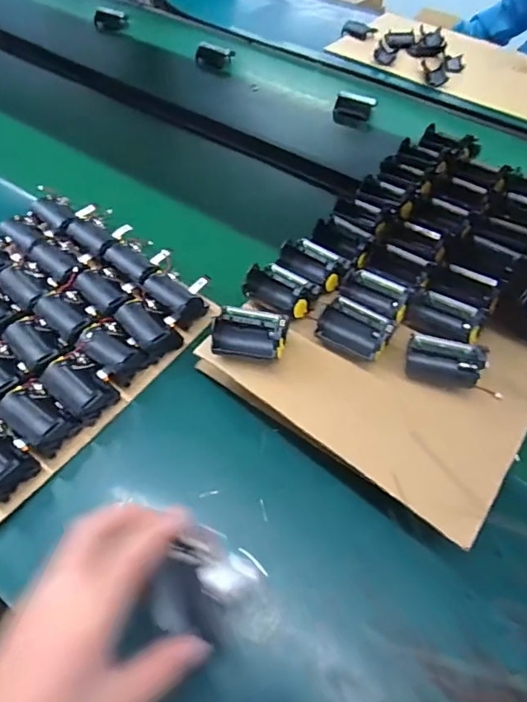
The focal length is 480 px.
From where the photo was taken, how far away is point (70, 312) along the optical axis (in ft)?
1.72

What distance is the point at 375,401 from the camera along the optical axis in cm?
47.4

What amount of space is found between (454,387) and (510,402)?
0.05 metres

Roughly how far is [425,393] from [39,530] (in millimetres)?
386

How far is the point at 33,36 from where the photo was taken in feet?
4.09

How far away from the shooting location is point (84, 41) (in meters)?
1.14

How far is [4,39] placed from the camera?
96.4 centimetres

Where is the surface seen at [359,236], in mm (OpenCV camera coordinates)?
(114, -137, 571)

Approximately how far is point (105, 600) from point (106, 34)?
1228 millimetres

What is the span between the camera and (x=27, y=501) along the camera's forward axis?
0.45 metres

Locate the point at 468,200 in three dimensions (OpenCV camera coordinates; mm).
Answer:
(253, -186, 595)

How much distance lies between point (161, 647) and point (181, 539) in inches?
2.59

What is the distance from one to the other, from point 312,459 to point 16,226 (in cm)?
45.7

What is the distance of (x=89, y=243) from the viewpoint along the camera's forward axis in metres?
0.58

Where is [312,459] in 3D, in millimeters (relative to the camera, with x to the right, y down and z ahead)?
(49, 109, 492)

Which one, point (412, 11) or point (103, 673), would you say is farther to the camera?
point (412, 11)

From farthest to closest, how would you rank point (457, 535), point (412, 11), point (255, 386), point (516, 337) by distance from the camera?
point (412, 11), point (516, 337), point (255, 386), point (457, 535)

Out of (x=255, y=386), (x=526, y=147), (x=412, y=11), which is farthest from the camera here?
(x=412, y=11)

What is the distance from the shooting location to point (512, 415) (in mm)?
455

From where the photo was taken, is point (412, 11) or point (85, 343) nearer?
point (85, 343)

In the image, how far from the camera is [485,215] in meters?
0.60

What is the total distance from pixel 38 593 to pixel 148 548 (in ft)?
0.22

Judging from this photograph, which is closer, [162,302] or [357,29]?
[162,302]
